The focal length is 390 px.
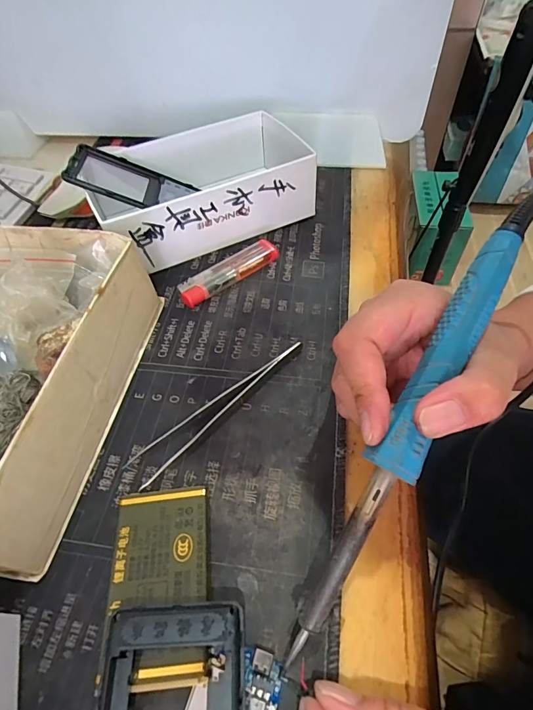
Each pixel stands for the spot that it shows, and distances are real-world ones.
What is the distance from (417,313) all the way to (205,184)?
0.29 m

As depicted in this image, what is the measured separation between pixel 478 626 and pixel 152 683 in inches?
15.49

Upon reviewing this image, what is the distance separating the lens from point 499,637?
15.53 inches

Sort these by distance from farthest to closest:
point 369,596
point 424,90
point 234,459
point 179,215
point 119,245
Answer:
1. point 424,90
2. point 179,215
3. point 119,245
4. point 234,459
5. point 369,596

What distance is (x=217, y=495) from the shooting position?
0.687ft

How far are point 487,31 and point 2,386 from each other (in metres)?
1.77

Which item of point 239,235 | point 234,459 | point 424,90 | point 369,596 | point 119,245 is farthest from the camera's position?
point 424,90

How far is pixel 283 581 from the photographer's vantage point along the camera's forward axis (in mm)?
184

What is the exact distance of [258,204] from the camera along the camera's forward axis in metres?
0.31

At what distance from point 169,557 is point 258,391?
104mm

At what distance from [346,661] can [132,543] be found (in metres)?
0.11

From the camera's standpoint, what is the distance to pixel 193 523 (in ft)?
0.63

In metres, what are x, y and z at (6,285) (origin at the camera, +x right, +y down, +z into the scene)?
(-0.145, -0.039, 0.218)

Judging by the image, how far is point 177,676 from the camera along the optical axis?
0.511 feet

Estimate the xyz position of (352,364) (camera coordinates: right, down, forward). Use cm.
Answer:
(3.7, 0.4, 17.1)

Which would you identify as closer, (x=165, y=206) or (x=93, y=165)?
(x=165, y=206)

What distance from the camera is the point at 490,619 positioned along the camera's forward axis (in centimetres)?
40.5

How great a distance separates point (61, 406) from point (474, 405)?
0.19 meters

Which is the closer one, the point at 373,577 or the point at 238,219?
the point at 373,577

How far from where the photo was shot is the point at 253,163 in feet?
1.30

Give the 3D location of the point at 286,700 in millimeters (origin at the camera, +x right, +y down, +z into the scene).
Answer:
(8, 140, 159)

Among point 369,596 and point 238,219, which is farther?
point 238,219

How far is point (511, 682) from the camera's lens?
0.35 meters
